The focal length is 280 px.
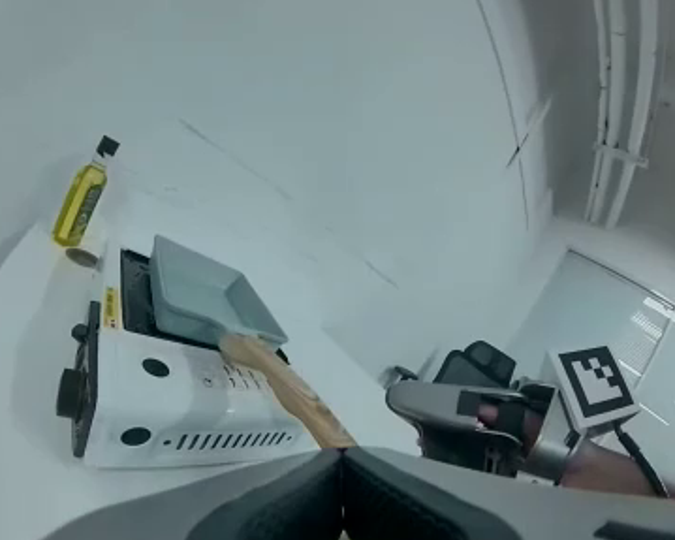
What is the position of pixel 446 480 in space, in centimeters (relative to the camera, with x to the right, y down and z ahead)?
(3.3, 6.2, 6.8)

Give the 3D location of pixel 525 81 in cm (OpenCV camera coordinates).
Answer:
(98.9, -103.4, 124.9)

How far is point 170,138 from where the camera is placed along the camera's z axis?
0.541 metres

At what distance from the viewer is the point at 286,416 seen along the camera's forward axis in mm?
264

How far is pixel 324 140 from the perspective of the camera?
0.762 m

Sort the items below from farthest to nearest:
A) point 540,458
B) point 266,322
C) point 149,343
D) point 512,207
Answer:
point 512,207 > point 266,322 > point 149,343 > point 540,458

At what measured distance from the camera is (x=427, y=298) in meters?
1.435

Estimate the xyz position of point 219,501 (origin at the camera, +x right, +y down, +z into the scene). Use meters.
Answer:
(-0.032, 0.061, 0.057)

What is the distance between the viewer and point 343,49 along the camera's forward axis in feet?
2.226

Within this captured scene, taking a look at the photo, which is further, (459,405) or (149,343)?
(149,343)

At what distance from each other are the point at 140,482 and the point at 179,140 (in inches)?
24.71

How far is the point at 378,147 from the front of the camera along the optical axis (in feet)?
2.889

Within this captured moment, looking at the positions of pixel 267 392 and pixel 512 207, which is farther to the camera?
pixel 512 207

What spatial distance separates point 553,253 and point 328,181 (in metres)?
2.410

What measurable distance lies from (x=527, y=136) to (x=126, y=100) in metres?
1.884

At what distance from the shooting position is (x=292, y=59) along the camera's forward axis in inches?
24.38

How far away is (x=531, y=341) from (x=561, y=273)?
66.7 cm

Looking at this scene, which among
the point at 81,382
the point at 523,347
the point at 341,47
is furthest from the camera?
the point at 523,347

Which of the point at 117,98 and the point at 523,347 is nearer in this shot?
the point at 117,98

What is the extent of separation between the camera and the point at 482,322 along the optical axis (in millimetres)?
2102

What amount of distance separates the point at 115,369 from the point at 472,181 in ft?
4.800

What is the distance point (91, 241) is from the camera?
0.472m

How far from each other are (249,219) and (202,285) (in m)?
0.328
